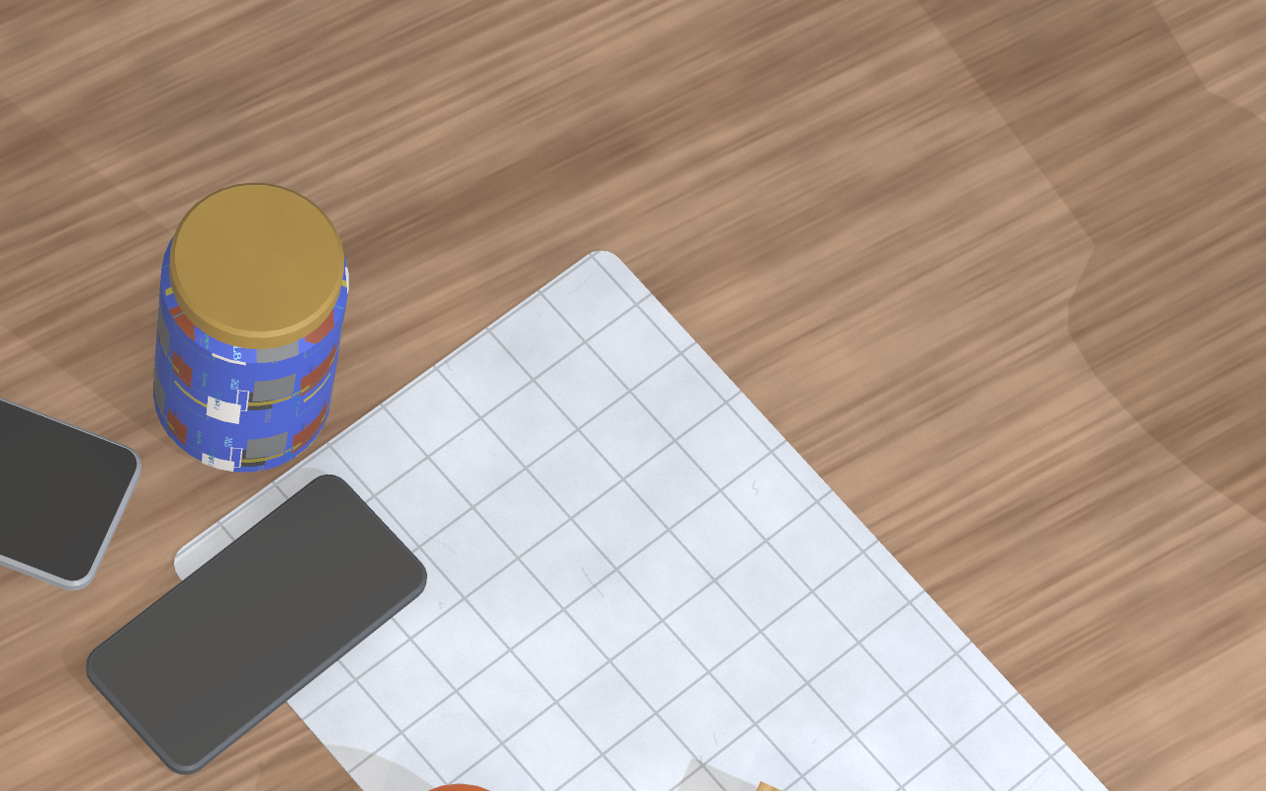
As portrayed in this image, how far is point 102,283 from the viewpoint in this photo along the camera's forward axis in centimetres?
203.8

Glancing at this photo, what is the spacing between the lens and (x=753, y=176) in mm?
2105

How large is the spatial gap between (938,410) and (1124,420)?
0.088m

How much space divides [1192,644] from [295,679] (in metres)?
0.412

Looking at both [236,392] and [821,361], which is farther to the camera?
[821,361]

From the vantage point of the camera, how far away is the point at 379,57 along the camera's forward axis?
2.107 meters

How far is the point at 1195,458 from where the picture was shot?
2.071m

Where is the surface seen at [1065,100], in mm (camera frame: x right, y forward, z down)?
(209, 2145, -143)

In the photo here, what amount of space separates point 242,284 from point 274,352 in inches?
1.28

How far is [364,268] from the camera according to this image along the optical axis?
2.058 m

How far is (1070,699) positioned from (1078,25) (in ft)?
1.162

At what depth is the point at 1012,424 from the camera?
206.7cm

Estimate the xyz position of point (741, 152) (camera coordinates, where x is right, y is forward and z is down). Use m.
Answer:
(0.052, 2.110, -0.115)

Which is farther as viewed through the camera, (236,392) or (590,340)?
(590,340)

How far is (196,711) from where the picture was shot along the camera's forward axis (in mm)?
1945

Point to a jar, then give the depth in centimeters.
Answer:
(249, 327), 188.2 centimeters

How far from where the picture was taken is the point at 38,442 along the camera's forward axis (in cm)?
199.1
